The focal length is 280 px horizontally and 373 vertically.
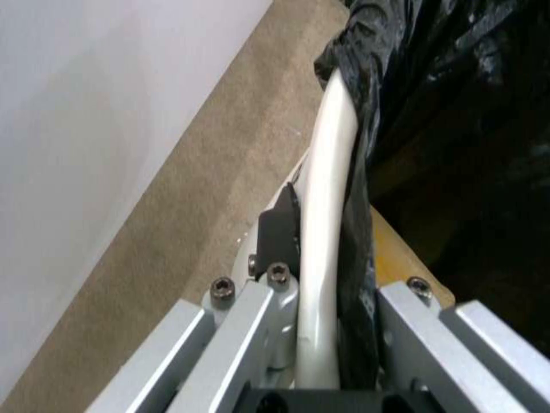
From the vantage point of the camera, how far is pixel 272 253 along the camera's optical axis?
104mm

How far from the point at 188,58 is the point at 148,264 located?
28.4 cm

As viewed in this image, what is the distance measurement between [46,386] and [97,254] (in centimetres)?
15.0

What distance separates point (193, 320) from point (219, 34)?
23.37 inches

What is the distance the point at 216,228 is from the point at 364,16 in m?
0.51

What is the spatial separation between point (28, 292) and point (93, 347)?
131mm

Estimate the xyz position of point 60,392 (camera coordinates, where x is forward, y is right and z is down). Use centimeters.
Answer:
(39.8, -30.5, 19.9)

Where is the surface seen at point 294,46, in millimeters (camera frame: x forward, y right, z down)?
(952, 65, -403)

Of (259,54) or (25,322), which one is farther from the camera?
(259,54)

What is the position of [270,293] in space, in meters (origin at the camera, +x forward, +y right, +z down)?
(0.088, -0.001, 0.020)

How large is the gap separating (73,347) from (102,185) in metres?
0.19

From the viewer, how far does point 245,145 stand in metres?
0.71

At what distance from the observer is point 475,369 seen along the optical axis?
64mm

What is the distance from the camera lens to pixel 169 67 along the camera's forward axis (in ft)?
1.44

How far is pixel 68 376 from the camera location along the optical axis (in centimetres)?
40.7

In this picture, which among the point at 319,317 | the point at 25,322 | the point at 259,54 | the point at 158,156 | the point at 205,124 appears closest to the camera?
the point at 319,317

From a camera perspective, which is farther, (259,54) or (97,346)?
(259,54)

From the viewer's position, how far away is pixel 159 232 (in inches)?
21.16

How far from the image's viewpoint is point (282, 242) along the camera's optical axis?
0.352 ft

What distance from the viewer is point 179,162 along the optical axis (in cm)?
61.0

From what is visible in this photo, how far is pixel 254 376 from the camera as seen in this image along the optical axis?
3.11 inches

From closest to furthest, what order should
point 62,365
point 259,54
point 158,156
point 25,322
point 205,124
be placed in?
point 25,322 → point 62,365 → point 158,156 → point 205,124 → point 259,54

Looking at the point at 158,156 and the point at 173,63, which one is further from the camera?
the point at 158,156
